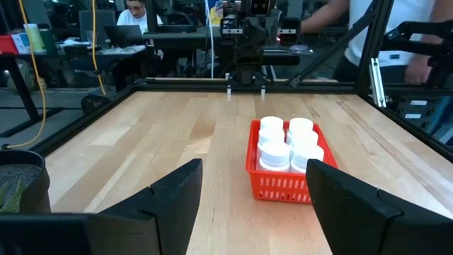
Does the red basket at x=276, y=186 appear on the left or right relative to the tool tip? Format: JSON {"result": "right"}
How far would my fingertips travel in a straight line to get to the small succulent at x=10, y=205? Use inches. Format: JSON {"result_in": 7.5}
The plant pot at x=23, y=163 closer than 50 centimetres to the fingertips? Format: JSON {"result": true}
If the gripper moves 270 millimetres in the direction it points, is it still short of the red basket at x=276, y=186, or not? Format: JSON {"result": false}
